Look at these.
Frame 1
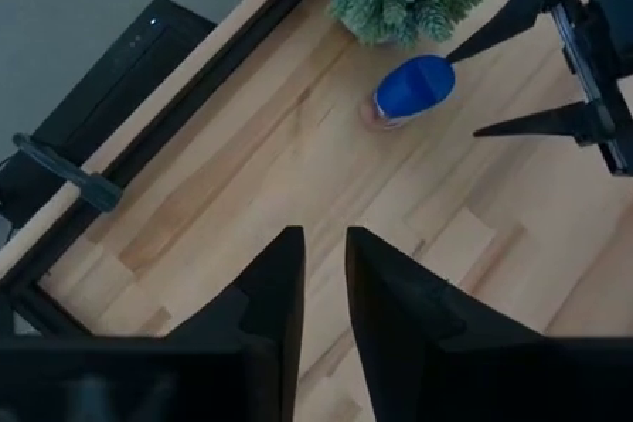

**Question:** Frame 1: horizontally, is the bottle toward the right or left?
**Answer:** right

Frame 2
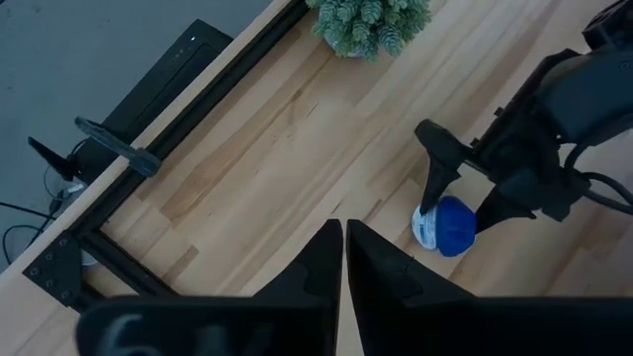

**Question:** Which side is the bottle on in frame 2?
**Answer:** right

